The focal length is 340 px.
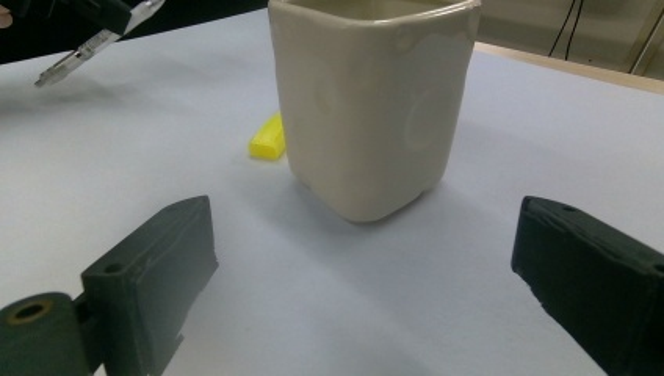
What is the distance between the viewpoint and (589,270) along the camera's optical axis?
0.07 metres

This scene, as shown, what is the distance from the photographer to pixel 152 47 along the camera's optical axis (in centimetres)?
46.7

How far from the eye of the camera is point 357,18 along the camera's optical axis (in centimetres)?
19.8

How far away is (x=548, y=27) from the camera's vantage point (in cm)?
122.9

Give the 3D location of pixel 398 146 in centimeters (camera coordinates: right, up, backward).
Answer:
(3.1, 1.9, -15.8)

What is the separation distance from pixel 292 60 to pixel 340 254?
0.10 meters

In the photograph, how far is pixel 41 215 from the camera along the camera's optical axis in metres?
0.21

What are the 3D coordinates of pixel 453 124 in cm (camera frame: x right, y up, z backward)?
(6.5, 3.4, -18.1)

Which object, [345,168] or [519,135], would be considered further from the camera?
[519,135]

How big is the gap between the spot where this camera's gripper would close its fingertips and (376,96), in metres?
0.05

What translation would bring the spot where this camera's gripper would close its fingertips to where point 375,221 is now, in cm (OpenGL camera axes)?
(1.6, -1.3, -8.2)

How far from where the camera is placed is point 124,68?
40.7cm

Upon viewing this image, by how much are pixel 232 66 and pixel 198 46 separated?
11.0cm

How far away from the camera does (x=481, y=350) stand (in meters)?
0.14

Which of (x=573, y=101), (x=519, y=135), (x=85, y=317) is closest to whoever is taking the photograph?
(x=85, y=317)

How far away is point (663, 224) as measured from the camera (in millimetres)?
184

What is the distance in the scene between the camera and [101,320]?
0.196ft

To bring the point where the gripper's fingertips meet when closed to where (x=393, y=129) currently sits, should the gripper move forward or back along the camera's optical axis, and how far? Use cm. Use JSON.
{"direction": "forward", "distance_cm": 3.8}

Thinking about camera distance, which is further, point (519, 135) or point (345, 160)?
point (519, 135)

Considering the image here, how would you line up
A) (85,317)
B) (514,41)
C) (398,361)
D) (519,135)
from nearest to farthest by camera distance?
(85,317)
(398,361)
(519,135)
(514,41)

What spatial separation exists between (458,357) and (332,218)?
0.309ft

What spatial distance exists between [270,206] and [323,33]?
109mm

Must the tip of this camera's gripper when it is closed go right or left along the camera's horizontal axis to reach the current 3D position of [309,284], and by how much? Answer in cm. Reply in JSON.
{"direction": "left", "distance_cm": 1.9}

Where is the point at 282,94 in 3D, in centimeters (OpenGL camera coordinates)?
(-2.6, 4.9, -17.9)

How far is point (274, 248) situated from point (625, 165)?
236mm

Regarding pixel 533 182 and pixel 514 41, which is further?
pixel 514 41

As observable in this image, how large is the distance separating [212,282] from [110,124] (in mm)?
217
